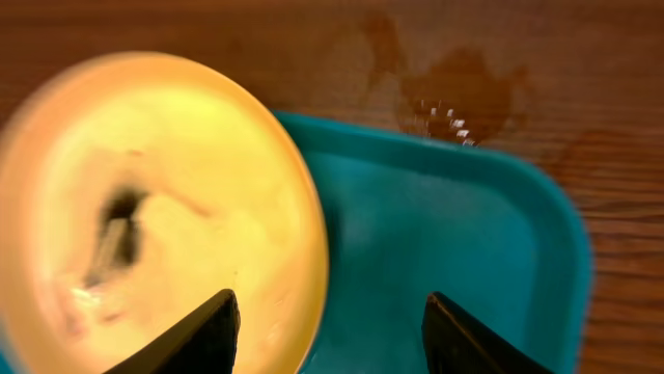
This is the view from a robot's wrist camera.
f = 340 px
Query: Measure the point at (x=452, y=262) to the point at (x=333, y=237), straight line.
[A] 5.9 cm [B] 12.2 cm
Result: [A] 5.9 cm
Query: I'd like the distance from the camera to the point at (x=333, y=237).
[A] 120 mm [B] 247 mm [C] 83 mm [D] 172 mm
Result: [D] 172 mm
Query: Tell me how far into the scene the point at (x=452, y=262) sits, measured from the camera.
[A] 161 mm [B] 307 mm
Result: [A] 161 mm
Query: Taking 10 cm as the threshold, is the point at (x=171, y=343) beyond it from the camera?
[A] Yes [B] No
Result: [B] No
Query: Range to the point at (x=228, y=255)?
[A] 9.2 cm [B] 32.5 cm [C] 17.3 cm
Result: [C] 17.3 cm
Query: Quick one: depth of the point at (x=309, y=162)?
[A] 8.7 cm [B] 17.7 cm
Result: [B] 17.7 cm
